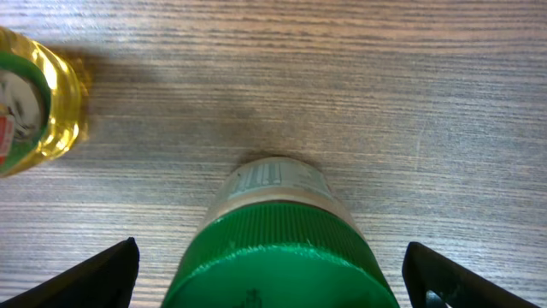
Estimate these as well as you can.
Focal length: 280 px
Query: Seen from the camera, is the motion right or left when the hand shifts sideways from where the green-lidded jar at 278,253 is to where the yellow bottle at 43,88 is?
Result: left
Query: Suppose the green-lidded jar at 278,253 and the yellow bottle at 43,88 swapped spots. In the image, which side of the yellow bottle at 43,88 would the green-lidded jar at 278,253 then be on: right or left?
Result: left
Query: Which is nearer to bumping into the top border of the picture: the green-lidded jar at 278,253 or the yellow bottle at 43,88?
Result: the yellow bottle
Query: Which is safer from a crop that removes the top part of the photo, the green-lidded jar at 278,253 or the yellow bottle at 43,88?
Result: the green-lidded jar
